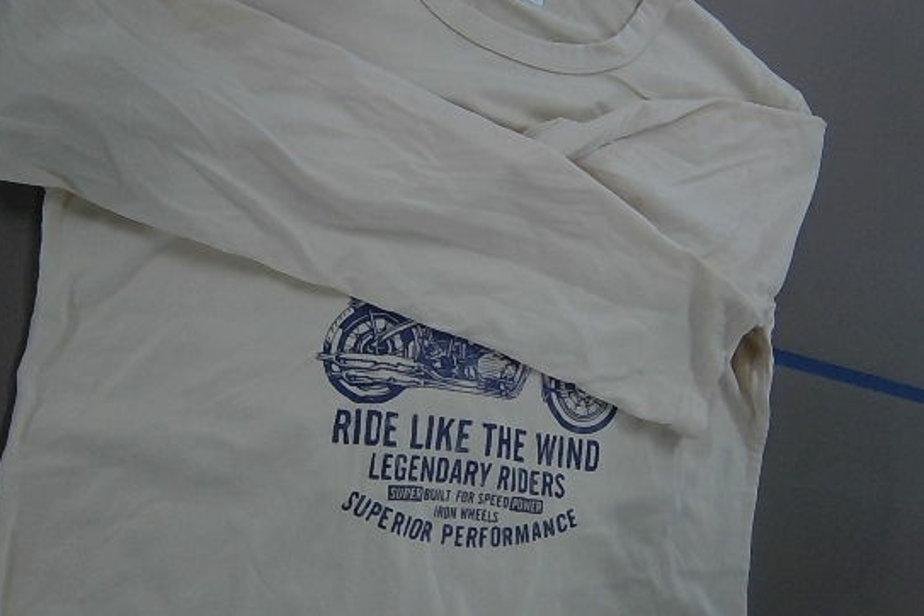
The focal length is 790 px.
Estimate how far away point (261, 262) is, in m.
0.38
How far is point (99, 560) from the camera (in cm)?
33.3
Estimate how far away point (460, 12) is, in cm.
44.3
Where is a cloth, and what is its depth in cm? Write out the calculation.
Pixel: (393, 375)
Opposite edges: (40, 278), (777, 291)
Span in pixels = √((777 - 40)² + (291 - 278)²) = 737 px
True span ≈ 40.6 cm
Distance = focal length · true span / span in pixels = 790 · 40.6 / 737 = 43.5 cm
